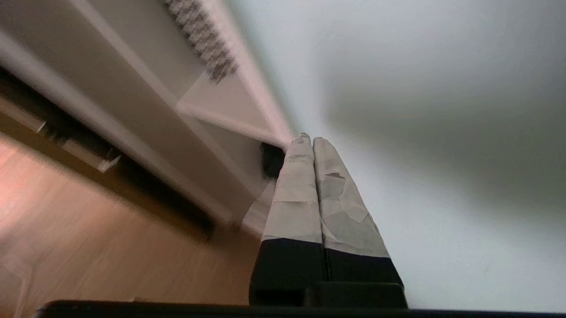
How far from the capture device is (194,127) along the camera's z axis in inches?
26.56

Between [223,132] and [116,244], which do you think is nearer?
[223,132]

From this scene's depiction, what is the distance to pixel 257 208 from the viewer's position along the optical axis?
0.96m

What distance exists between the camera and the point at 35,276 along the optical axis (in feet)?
3.95

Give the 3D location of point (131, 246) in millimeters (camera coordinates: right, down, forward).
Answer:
(-611, 344, 1129)

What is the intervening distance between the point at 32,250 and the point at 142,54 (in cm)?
133.3

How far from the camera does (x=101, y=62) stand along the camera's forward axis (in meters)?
0.49

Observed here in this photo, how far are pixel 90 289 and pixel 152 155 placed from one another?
0.81 metres

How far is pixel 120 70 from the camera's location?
524 millimetres

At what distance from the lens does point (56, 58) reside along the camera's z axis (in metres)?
0.45

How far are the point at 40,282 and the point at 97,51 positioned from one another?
1214 millimetres

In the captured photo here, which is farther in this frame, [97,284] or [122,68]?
[97,284]

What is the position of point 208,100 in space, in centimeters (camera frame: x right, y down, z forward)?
(-15.4, -12.3, 57.9)

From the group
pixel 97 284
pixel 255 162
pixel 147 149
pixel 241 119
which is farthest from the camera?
pixel 97 284

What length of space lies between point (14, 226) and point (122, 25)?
1557mm

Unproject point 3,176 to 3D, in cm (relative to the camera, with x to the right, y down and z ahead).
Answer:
(-174.7, 9.8, 174.6)

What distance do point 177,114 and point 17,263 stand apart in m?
1.30

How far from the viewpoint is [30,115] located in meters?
0.57

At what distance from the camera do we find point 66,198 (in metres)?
1.42

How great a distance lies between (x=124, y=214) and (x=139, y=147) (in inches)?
30.44

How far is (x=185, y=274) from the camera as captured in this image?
0.99 m

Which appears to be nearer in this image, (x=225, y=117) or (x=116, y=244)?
(x=225, y=117)

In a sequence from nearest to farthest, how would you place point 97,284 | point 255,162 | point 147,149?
point 147,149
point 255,162
point 97,284
